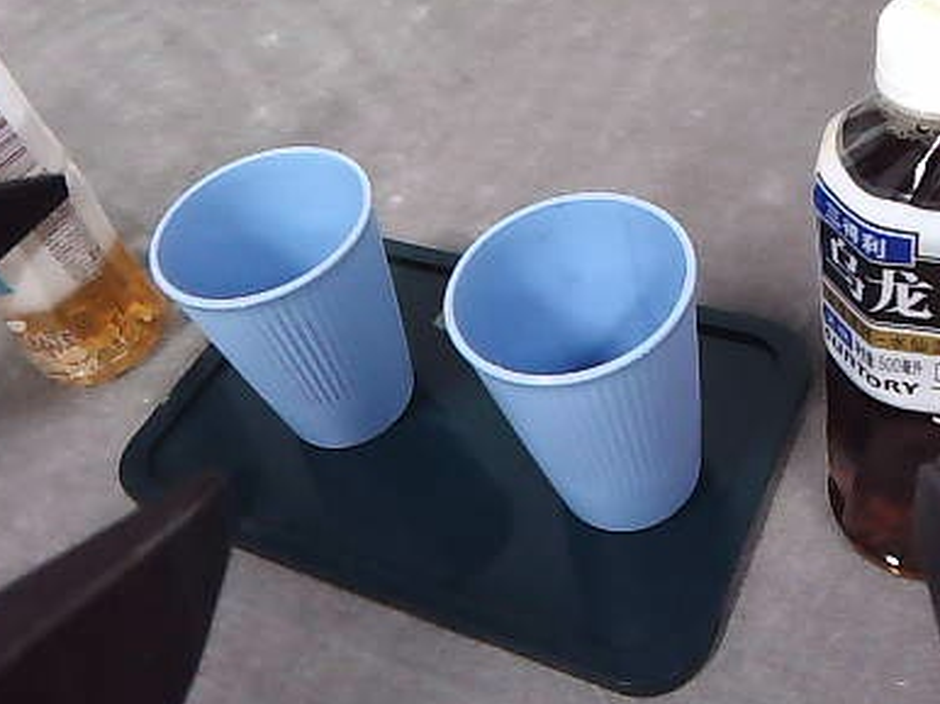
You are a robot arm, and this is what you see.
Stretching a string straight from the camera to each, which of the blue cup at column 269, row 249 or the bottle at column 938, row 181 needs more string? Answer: the blue cup
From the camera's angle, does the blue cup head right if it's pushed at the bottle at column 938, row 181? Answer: yes
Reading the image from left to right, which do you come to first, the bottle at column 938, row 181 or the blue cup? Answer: the blue cup
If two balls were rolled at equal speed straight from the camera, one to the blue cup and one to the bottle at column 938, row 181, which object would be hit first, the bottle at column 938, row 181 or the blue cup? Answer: the bottle
